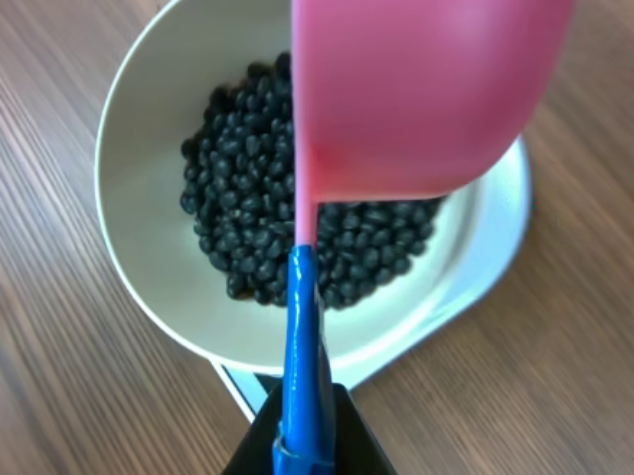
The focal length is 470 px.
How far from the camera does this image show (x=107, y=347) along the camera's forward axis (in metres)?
0.337

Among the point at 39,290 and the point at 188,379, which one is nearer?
the point at 188,379

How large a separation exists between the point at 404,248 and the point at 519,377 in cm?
10.4

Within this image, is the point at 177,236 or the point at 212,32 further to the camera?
the point at 177,236

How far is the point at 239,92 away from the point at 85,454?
291 mm

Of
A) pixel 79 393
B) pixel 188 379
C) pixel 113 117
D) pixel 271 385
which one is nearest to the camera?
pixel 113 117

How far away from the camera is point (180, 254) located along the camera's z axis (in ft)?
0.789

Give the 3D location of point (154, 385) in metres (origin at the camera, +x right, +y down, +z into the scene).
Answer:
(-0.113, 0.103, 0.325)

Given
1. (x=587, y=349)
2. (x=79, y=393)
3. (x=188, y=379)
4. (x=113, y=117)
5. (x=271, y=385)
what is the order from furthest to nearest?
(x=79, y=393), (x=188, y=379), (x=271, y=385), (x=587, y=349), (x=113, y=117)

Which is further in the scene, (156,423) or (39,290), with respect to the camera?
(39,290)

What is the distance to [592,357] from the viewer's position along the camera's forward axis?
242 millimetres

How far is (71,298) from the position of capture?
34.7 cm

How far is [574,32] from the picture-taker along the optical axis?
0.801ft

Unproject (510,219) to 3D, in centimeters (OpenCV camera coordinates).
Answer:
(9.2, -0.9, 22.3)

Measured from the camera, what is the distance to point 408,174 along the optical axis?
3.61 inches

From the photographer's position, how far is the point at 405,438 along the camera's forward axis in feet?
0.890

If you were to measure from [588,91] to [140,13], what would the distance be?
292 millimetres

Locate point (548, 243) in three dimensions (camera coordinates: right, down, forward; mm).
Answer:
(123, 3, 248)

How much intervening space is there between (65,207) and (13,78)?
0.385ft

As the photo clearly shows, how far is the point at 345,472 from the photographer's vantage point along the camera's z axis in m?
0.061

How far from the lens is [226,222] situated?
23.8cm

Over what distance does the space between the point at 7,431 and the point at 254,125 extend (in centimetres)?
33.0

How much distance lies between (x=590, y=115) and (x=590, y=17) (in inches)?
2.02
